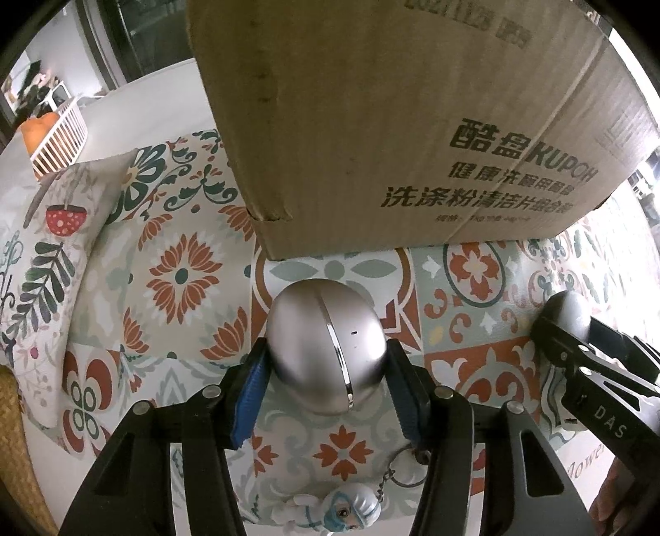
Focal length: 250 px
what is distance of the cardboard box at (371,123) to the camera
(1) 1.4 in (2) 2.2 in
2
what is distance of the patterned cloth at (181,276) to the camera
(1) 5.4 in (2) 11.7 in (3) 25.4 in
1
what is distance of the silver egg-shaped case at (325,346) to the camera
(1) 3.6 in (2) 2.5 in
1
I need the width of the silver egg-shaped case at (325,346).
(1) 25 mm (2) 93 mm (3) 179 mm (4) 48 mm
4
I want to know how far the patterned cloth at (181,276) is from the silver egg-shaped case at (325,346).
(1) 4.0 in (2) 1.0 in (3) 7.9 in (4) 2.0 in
1
